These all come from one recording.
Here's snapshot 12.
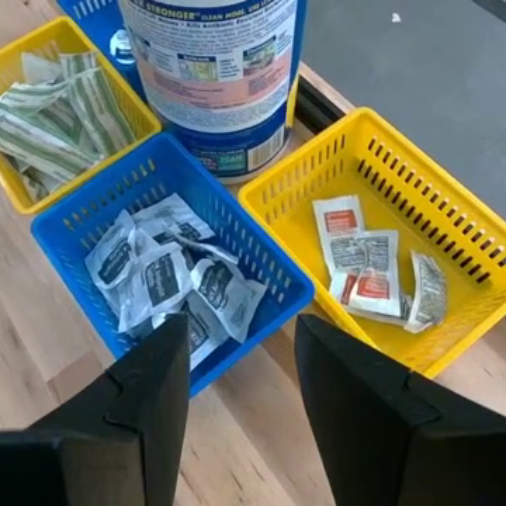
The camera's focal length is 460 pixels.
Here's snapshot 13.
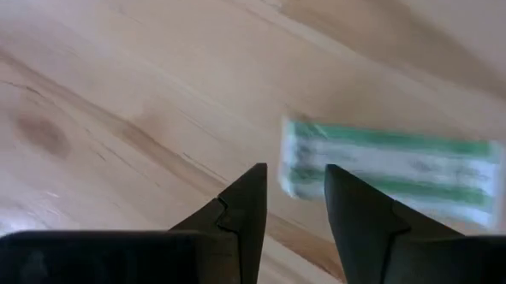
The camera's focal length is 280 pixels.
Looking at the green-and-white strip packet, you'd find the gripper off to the left in this shot.
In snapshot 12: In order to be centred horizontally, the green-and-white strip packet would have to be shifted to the right.
